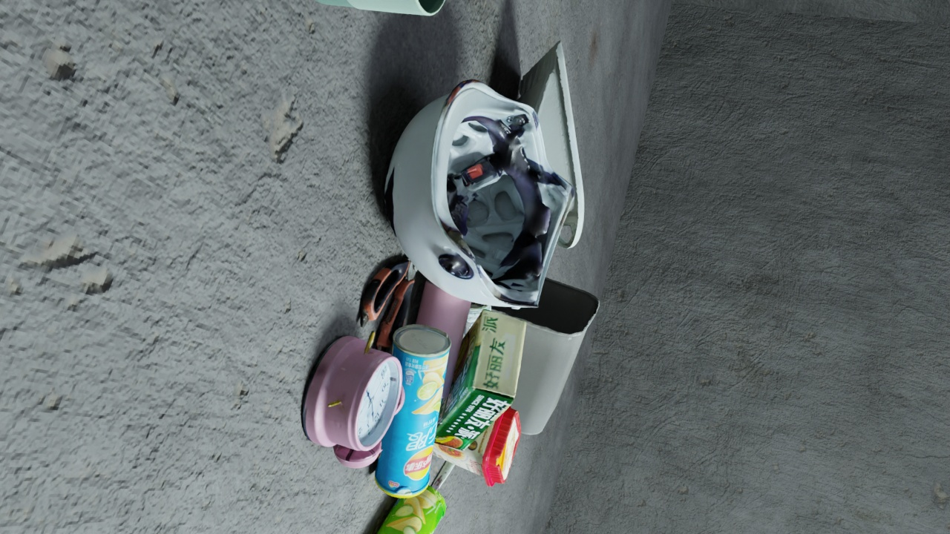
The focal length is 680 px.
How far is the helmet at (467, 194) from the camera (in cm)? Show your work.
Opposite edges: (513, 99), (447, 293)
True span parallel to the image plane ~ 23.1 cm
Apparent span = sqrt((513 - 447)**2 + (293 - 99)**2) = 205 px
Depth = focal length * true span / apparent span = 680 * 23.1 / 205 = 76.6 cm
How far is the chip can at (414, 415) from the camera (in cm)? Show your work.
Opposite edges: (424, 326), (399, 498)
True span parallel to the image plane ~ 21.4 cm
Apparent span = sqrt((424 - 399)**2 + (498 - 326)**2) = 174 px
Depth = focal length * true span / apparent span = 680 * 21.4 / 174 = 83.6 cm
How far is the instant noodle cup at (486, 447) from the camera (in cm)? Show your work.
Opposite edges: (433, 447), (517, 446)
True span parallel to the image plane ~ 13.4 cm
Apparent span = sqrt((517 - 433)**2 + (447 - 446)**2) = 84 px
Depth = focal length * true span / apparent span = 680 * 13.4 / 84 = 108.5 cm
